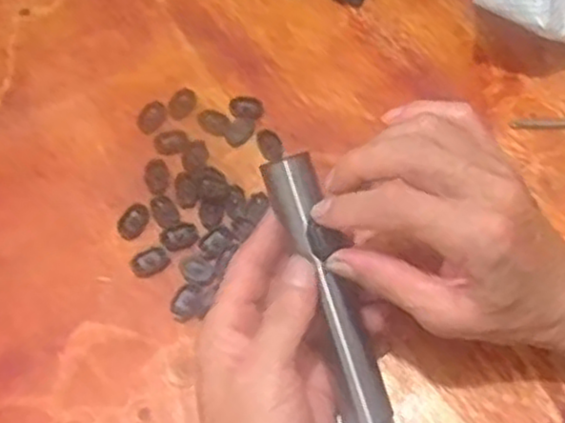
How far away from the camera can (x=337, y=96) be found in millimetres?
486

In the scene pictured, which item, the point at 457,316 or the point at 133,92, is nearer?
the point at 457,316

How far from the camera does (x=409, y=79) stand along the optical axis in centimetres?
48.7

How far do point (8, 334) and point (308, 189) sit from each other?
194mm

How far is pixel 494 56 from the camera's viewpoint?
0.489m

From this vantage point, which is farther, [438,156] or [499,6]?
[499,6]

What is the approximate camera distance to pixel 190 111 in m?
0.482

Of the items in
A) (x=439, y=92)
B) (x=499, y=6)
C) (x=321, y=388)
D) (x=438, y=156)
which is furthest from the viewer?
(x=439, y=92)

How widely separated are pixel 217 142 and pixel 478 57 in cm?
19.0

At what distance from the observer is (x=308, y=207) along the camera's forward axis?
1.173ft

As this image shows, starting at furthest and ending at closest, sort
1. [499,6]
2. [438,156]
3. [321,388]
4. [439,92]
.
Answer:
[439,92], [499,6], [321,388], [438,156]

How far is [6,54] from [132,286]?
8.07 inches

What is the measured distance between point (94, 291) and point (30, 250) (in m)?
0.051

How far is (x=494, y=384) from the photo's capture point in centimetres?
39.0

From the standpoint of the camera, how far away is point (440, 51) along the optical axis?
495mm

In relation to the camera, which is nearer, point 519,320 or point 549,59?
point 519,320

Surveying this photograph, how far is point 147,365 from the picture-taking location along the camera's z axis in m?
0.411

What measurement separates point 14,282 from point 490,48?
0.341m

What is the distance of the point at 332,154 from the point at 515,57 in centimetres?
15.3

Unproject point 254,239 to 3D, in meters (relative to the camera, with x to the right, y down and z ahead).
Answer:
(-0.013, 0.014, 0.368)

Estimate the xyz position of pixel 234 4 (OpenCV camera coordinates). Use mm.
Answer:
(-35, -153, 527)

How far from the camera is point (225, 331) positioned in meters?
0.348

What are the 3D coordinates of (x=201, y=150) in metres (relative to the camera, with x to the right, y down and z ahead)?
(-0.051, -0.040, 0.467)
